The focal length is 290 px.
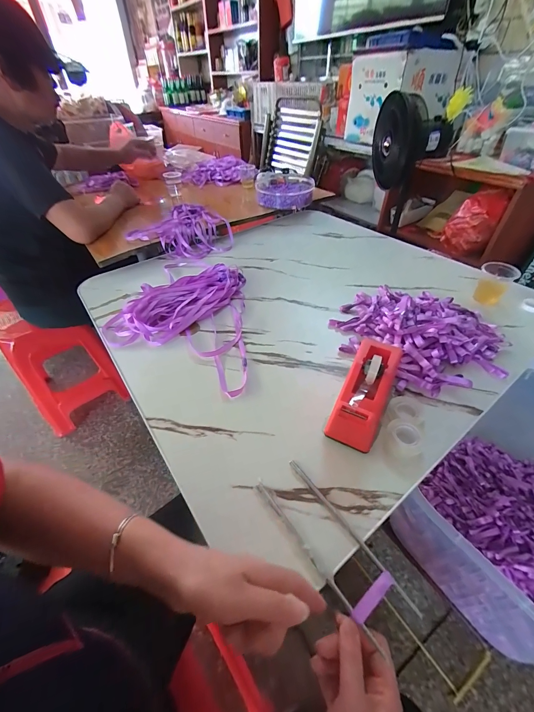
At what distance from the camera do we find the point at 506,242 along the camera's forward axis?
1.340 metres

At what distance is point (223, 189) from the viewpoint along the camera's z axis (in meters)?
1.247

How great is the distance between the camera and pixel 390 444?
0.383m

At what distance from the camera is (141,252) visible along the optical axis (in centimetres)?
79.2

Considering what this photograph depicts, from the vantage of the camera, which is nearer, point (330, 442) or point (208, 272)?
point (330, 442)

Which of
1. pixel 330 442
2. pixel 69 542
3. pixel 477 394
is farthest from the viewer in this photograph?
pixel 477 394

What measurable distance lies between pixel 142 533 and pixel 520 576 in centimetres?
68.7

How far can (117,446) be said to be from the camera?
121.3 cm

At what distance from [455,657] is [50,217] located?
1610 millimetres

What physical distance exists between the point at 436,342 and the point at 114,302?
2.190 ft

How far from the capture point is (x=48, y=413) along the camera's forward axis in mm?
1197

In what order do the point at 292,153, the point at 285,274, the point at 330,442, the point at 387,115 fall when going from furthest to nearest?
the point at 292,153 > the point at 387,115 > the point at 285,274 > the point at 330,442

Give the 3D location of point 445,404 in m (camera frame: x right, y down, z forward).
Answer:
(0.267, 0.072, 0.428)

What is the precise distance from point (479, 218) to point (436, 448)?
137.0 centimetres

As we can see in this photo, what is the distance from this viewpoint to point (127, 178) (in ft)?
4.371

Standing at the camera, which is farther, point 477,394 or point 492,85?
point 492,85

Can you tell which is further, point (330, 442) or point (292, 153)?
point (292, 153)

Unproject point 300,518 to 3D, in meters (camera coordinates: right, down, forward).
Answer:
(0.038, 0.183, 0.323)

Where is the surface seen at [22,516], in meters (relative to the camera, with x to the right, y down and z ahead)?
(-0.217, 0.143, 0.255)

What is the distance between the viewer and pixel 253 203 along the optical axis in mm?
1081

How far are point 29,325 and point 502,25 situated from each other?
2493 millimetres

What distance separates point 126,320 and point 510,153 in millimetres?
1636

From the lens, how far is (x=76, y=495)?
0.885 feet
